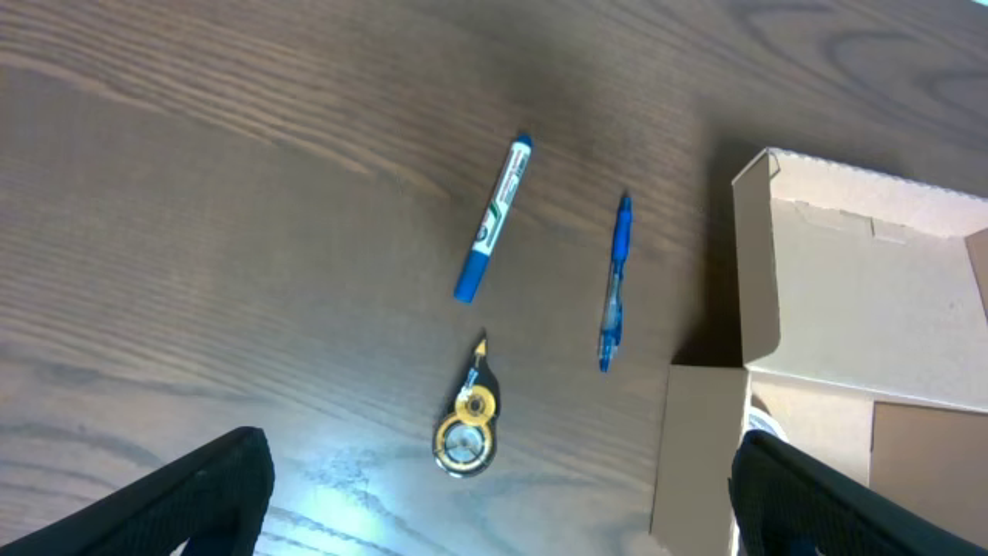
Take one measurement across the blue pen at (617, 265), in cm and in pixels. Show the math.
True size ≈ 14.4 cm
Edges: (607, 371), (625, 195)
Apparent size = √((625 − 607)² + (371 − 195)²) = 177 px
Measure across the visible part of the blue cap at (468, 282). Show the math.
True size ≈ 3.8 cm
Edges: (461, 301), (479, 254)
Apparent size = √((479 − 461)² + (301 − 254)²) = 50 px
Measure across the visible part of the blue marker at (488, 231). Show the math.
True size ≈ 14.1 cm
Edges: (461, 301), (527, 135)
Apparent size = √((527 − 461)² + (301 − 135)²) = 179 px
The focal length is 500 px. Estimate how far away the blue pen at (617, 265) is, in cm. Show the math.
Distance = focal length × true size / apparent size = 500 × 14.4 / 177 = 40.7 cm
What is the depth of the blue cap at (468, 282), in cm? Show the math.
Distance = focal length × true size / apparent size = 500 × 3.8 / 50 = 38.0 cm
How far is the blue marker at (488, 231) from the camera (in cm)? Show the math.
Distance = focal length × true size / apparent size = 500 × 14.1 / 179 = 39.4 cm
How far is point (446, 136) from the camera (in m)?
0.399
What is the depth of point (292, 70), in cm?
38.8
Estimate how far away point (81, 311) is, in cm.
34.5
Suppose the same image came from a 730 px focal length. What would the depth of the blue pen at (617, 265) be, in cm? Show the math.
Distance = focal length × true size / apparent size = 730 × 14.4 / 177 = 59.4 cm
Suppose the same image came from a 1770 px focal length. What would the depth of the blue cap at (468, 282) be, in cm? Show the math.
Distance = focal length × true size / apparent size = 1770 × 3.8 / 50 = 134.5 cm
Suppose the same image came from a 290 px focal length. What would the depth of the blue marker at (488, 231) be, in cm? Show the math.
Distance = focal length × true size / apparent size = 290 × 14.1 / 179 = 22.8 cm
